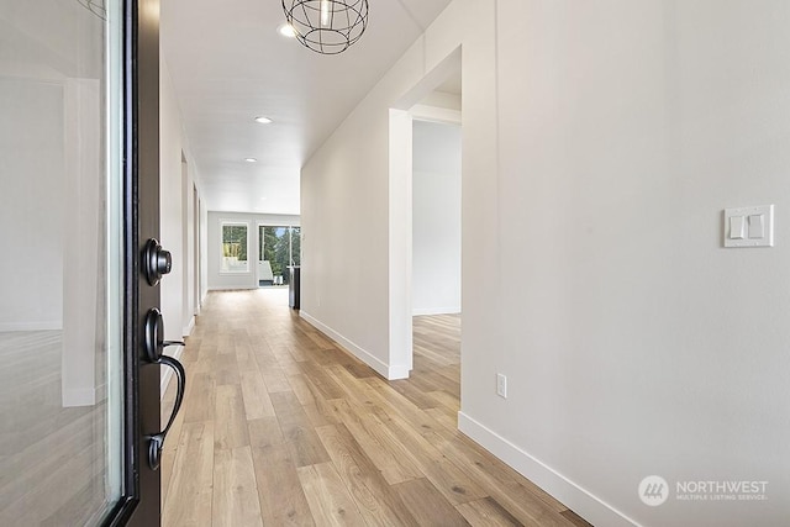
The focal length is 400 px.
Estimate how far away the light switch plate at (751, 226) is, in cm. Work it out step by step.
Edges: (723, 226), (773, 226)
Real size ≈ 13.2 cm
Size in pixels = 773 − 723 = 50 px
Distance from the camera = focal length × real size / size in pixels = 400 × 13.2 / 50 = 105.6 cm
